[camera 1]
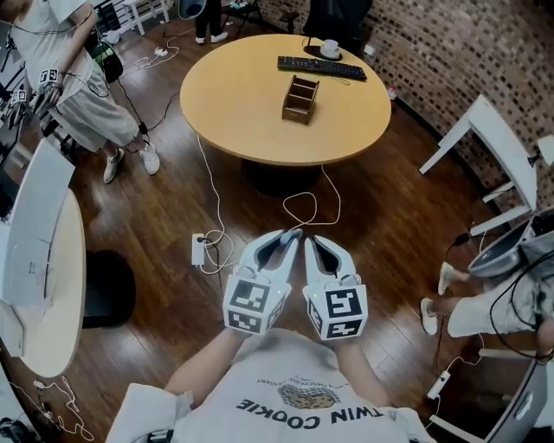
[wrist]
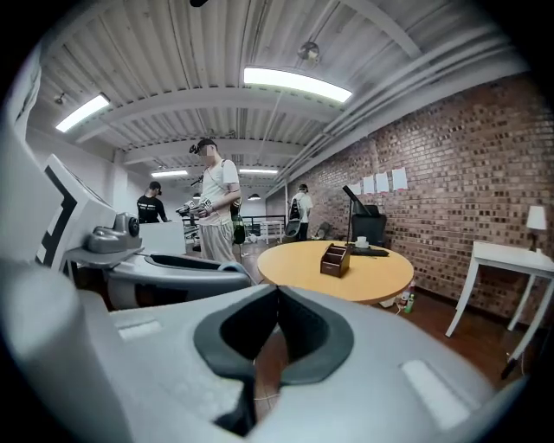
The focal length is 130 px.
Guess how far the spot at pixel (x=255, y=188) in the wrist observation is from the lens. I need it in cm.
The camera sees the spot at pixel (x=255, y=188) in the wrist observation at a depth of 537 centimeters.
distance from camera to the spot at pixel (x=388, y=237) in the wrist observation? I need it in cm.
The depth at the spot at pixel (x=388, y=237) in the wrist observation is 161 centimeters.
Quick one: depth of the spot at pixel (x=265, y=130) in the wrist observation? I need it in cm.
The spot at pixel (x=265, y=130) in the wrist observation appears at a camera distance of 269 centimeters.
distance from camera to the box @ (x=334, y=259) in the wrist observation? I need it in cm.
The box @ (x=334, y=259) in the wrist observation sits 60 centimeters from the camera.
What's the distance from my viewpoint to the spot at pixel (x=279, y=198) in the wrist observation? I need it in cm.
The depth of the spot at pixel (x=279, y=198) in the wrist observation is 546 centimeters.
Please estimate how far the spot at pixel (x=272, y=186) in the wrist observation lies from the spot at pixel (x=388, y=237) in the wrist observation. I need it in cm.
Measured point to point, the spot at pixel (x=272, y=186) in the wrist observation and the spot at pixel (x=388, y=237) in the wrist observation are 470 centimeters apart.
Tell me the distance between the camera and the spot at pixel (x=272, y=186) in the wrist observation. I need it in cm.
Judging by eye, the spot at pixel (x=272, y=186) in the wrist observation is 552 centimeters from the camera.
